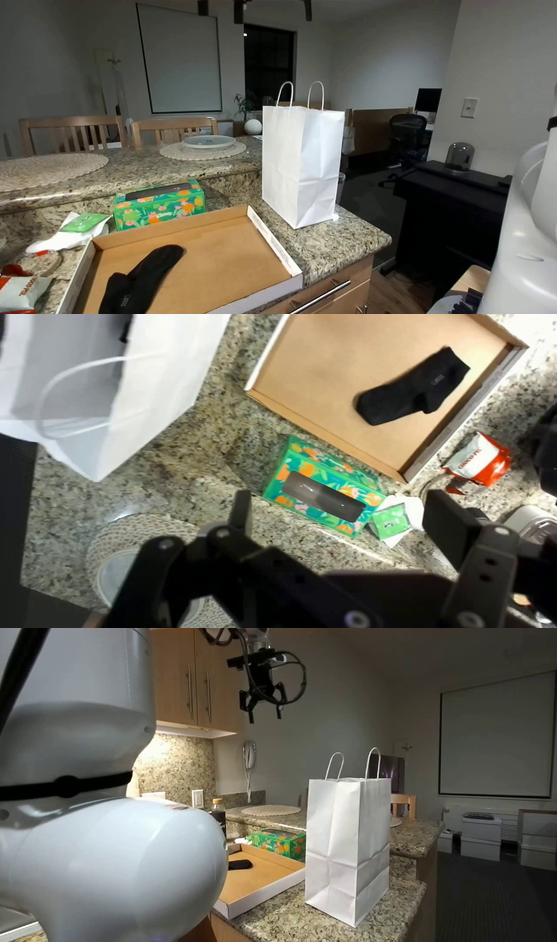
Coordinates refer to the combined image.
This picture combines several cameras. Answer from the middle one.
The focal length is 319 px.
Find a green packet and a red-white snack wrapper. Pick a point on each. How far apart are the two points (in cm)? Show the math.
Green packet: at (391, 521), depth ~ 72.8 cm
Red-white snack wrapper: at (480, 460), depth ~ 65.0 cm
Offset across the image ~ 20.6 cm
Depth offset = 72.8 - 65.0 = 7.8 cm
Distance = sqrt(offset across the image**2 + depth offset**2) = sqrt(20.6**2 + 7.8**2) = 22.0 cm
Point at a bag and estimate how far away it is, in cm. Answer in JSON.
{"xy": [170, 388], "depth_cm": 47.4}
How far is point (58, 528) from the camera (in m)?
0.694
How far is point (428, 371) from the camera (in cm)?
61.4
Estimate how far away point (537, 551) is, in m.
0.113
